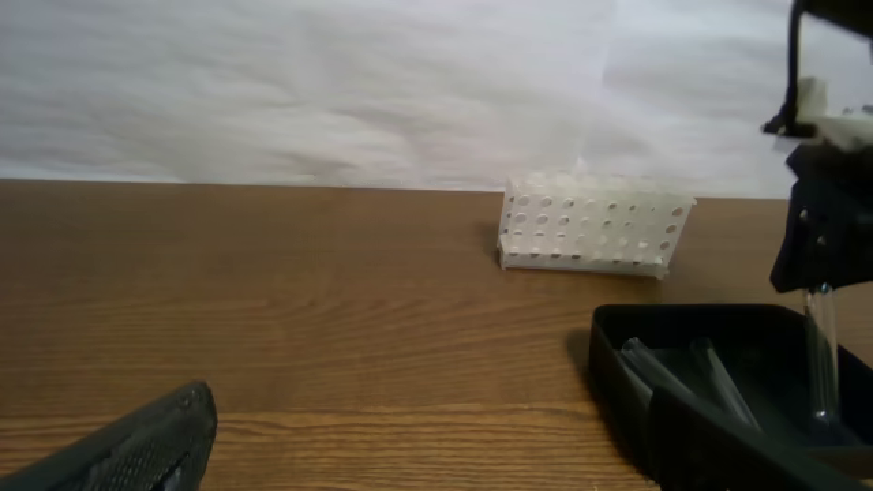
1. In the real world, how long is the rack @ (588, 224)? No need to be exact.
Around 19 centimeters.
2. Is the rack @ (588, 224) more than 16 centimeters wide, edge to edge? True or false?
False.
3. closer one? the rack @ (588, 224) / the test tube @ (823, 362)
The test tube.
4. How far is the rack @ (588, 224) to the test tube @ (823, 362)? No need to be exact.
Around 21 centimeters.
